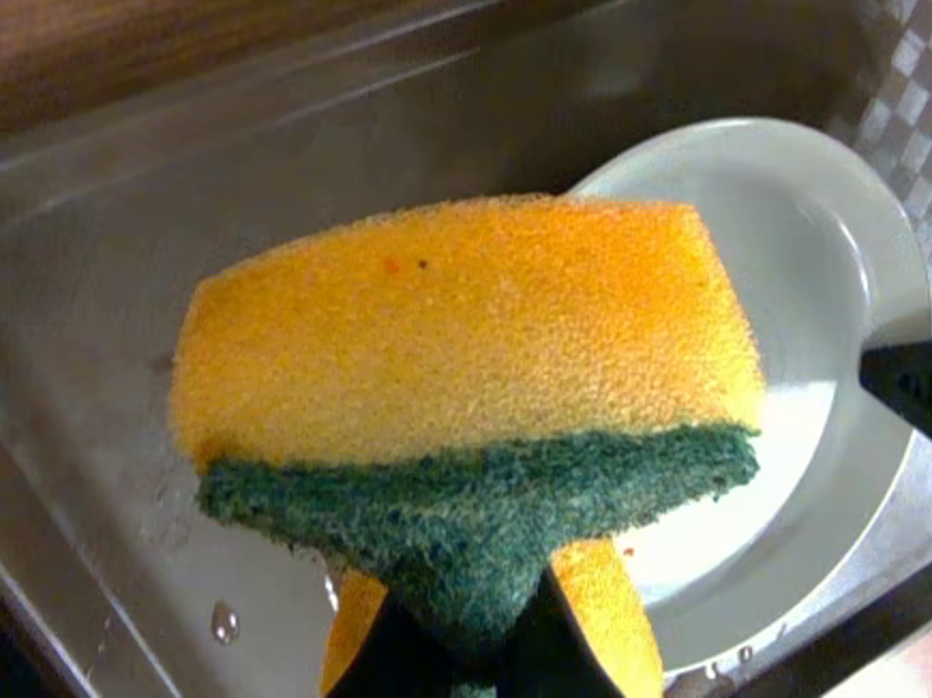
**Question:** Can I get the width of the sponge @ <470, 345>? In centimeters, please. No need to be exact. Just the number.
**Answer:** 4

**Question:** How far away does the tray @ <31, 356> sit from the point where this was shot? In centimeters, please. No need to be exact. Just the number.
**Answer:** 17

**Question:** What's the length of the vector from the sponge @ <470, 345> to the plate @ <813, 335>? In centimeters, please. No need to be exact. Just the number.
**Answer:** 22

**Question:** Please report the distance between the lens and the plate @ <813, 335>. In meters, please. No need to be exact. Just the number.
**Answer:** 0.25

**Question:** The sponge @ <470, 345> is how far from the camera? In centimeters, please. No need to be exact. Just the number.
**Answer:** 7

